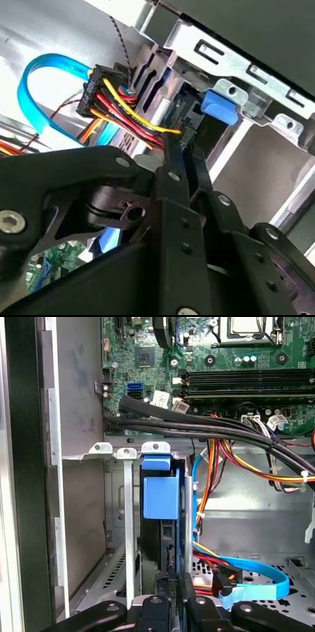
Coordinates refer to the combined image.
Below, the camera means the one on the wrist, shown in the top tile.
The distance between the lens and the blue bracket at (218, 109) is 0.148m.
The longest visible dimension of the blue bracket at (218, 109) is 0.019m.
